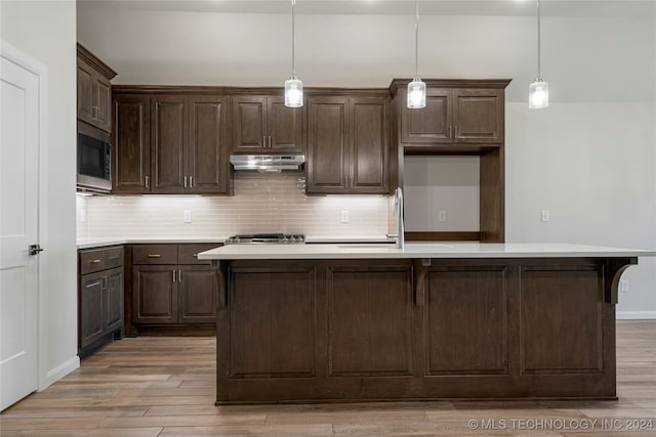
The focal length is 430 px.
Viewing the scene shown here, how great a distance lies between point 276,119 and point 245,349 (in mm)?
2714

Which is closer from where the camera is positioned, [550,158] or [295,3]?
[295,3]

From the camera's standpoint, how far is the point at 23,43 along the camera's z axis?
2.70 m

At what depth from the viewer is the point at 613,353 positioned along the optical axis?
2.66m

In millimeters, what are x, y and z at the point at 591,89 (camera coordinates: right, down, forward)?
(2866, -1402, 4723)

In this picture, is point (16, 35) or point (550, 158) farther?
point (550, 158)

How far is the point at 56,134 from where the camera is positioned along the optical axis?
304cm

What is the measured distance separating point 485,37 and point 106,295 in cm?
433

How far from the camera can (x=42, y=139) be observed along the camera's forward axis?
287 cm

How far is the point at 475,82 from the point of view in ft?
14.2

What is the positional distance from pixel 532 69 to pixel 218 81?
11.0 feet

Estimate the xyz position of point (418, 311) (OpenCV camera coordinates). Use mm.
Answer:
(547, 562, 2621)

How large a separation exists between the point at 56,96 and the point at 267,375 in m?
2.40

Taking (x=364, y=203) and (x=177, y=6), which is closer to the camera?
(x=177, y=6)

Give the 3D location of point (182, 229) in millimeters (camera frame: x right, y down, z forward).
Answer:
(-1624, 126, 4871)

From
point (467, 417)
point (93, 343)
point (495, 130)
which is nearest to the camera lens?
point (467, 417)

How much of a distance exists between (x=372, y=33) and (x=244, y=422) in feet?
11.9

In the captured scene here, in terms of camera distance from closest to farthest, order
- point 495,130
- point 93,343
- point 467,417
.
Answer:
1. point 467,417
2. point 93,343
3. point 495,130

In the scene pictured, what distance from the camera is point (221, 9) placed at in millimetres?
4027

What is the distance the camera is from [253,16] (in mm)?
4117

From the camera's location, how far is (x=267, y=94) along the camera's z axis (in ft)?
15.0

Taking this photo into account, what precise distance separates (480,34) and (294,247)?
2997 mm

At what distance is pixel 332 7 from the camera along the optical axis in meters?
4.00
